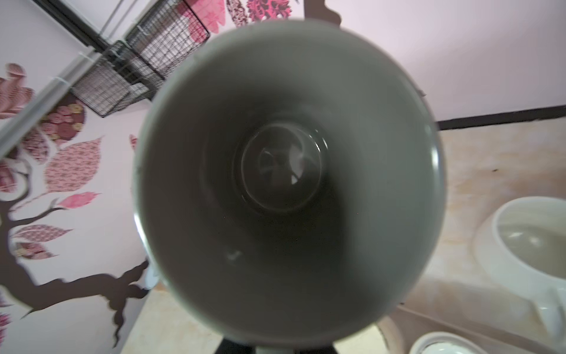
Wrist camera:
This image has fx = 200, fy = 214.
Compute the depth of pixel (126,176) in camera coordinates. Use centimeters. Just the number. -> 61.0
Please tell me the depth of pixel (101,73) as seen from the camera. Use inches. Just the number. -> 21.2
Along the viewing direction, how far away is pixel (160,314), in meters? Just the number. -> 0.525
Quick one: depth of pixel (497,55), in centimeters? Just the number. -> 31.5
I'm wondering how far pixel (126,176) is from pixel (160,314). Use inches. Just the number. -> 15.0
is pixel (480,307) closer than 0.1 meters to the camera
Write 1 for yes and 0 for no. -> 0
